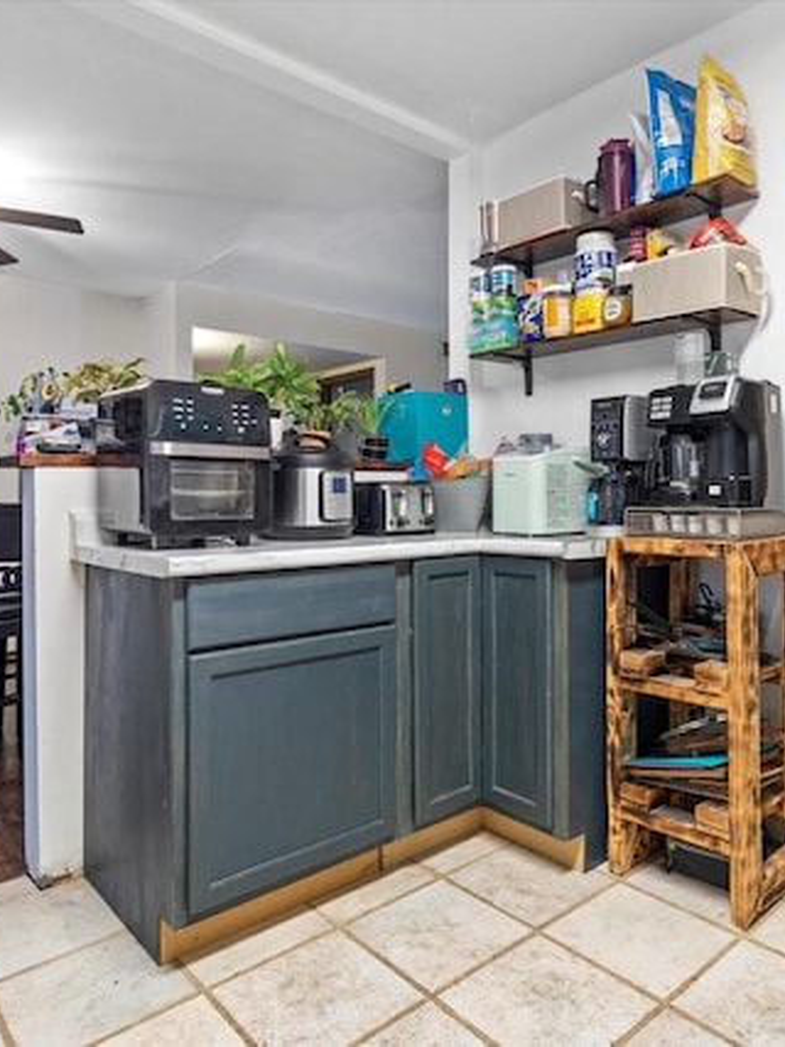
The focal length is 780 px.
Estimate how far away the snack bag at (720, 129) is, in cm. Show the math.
Edge pixels: (710, 55), (706, 182)
Real size ≈ 34.3 cm
Apparent size = √((710 − 706)² + (182 − 55)²) = 127 px
Distance = focal length × real size ÷ apparent size = 780 × 34.3 ÷ 127 = 210.7 cm
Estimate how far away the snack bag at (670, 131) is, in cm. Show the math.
Edge pixels: (661, 70), (670, 194)
Real size ≈ 34.7 cm
Apparent size = √((670 − 661)² + (194 − 70)²) = 124 px
Distance = focal length × real size ÷ apparent size = 780 × 34.7 ÷ 124 = 218.3 cm
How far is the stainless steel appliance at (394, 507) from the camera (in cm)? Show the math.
Edge pixels: (353, 502), (434, 502)
Real size ≈ 23.4 cm
Apparent size = 434 − 353 = 81 px
Distance = focal length × real size ÷ apparent size = 780 × 23.4 ÷ 81 = 225.3 cm
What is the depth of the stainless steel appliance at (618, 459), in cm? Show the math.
Edge pixels: (621, 394), (621, 524)
Real size ≈ 37.5 cm
Apparent size = 524 − 394 = 130 px
Distance = focal length × real size ÷ apparent size = 780 × 37.5 ÷ 130 = 225.0 cm
